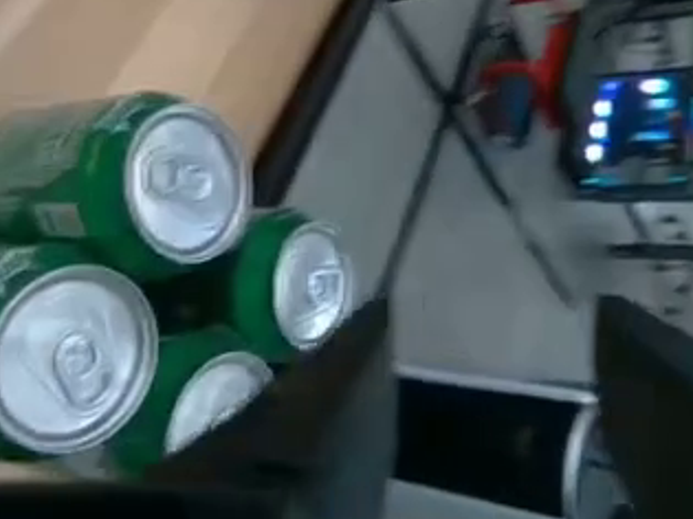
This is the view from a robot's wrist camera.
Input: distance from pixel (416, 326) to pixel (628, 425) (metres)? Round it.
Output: ~2.07 metres.
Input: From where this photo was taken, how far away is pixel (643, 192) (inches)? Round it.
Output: ~118 inches.
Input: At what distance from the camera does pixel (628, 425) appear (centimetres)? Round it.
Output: ~9 centimetres.
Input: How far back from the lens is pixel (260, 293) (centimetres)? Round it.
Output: ~29 centimetres.
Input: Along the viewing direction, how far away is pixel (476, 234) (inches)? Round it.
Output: ~95 inches.
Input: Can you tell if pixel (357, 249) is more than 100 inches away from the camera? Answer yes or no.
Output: No.
